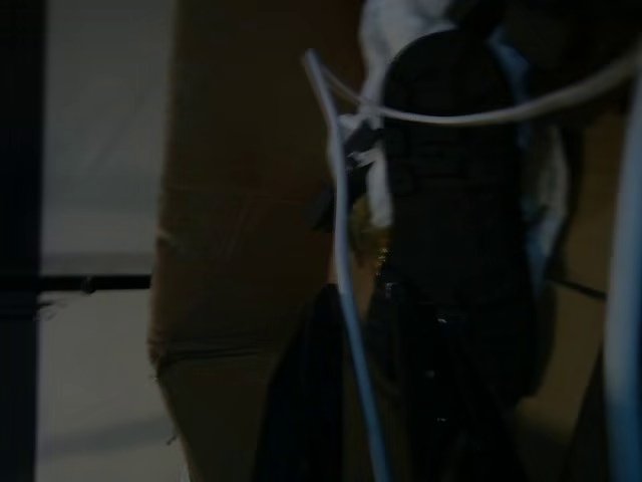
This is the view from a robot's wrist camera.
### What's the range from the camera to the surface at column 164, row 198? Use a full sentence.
The surface at column 164, row 198 has a depth from the camera of 307 millimetres.

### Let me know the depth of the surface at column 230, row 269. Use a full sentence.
Judging by eye, the surface at column 230, row 269 is 343 millimetres from the camera.

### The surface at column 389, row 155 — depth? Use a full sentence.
Relative to the camera, the surface at column 389, row 155 sits at a depth of 229 millimetres.

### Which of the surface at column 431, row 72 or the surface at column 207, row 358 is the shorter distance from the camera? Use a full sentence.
Measured from the camera, the closer of the surface at column 431, row 72 and the surface at column 207, row 358 is the surface at column 431, row 72.

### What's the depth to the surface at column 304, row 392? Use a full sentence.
Judging by eye, the surface at column 304, row 392 is 70 millimetres from the camera.

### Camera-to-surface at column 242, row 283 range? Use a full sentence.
The surface at column 242, row 283 is at a depth of 352 millimetres.

